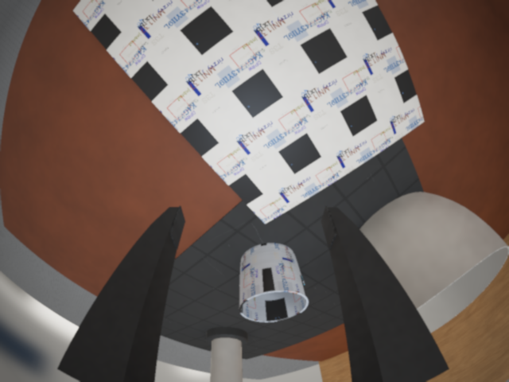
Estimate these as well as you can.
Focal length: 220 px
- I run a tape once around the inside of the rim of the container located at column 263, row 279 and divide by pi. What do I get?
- roughly 7.1 cm
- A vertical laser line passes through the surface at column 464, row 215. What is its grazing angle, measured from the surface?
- roughly 7°
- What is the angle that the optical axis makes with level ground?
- roughly 58°
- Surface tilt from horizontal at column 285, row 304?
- roughly 88°
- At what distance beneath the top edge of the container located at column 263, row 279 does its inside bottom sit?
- roughly 6.6 cm
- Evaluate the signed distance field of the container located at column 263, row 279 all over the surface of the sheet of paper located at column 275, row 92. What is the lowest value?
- roughly 3.1 cm
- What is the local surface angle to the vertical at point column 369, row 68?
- roughly 90°
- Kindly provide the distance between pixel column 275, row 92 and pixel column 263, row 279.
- roughly 17.3 cm
